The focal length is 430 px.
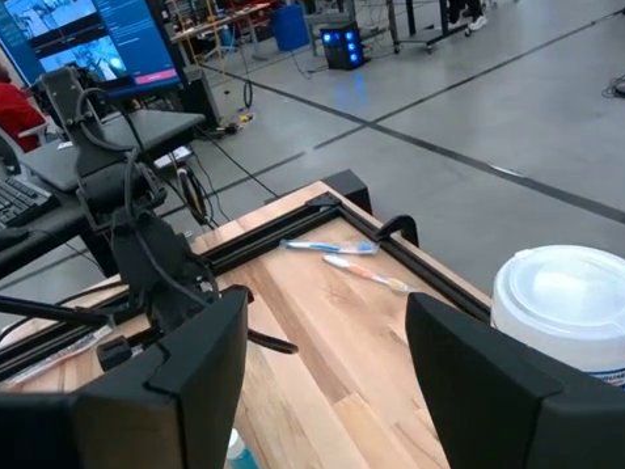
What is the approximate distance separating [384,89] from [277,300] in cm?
387.9

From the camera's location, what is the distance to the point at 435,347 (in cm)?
8.9

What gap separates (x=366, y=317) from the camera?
0.638m

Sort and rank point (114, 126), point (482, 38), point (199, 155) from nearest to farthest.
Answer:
point (114, 126), point (199, 155), point (482, 38)

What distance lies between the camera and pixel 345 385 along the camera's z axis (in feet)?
1.804

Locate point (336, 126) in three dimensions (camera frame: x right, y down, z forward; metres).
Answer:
(0.201, -0.951, 3.732)

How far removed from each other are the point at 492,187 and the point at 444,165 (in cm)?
40.3

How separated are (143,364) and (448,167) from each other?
280.2cm

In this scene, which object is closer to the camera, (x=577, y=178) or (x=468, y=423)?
(x=468, y=423)

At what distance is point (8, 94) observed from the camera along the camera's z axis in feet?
9.415

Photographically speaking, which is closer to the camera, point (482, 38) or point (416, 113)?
point (416, 113)

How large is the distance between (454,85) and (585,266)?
3880 mm

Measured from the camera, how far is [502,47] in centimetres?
433.5

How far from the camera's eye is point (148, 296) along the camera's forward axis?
43.9cm

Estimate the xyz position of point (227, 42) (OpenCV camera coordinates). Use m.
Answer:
(-1.366, -3.066, 6.645)

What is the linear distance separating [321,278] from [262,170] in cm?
267.7

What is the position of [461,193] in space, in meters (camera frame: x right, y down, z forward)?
(0.830, -0.231, 2.409)

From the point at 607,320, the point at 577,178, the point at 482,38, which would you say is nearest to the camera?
the point at 607,320

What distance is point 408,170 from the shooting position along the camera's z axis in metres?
2.770

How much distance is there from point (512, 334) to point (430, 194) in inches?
87.53

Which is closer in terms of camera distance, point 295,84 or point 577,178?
point 577,178

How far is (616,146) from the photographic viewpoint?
7.985ft

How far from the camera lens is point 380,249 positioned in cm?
75.9
